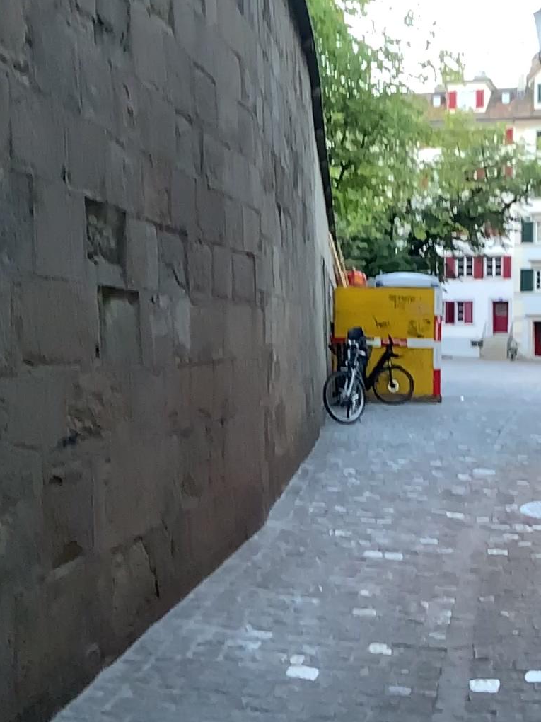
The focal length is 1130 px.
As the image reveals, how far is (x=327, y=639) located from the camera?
4.41 metres

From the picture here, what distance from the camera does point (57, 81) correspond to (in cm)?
370

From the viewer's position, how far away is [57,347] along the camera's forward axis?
3.67 m

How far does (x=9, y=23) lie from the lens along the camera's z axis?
10.9 ft

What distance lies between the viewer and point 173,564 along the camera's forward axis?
16.7 ft

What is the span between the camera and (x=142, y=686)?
384 cm

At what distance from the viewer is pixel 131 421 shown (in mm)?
4461
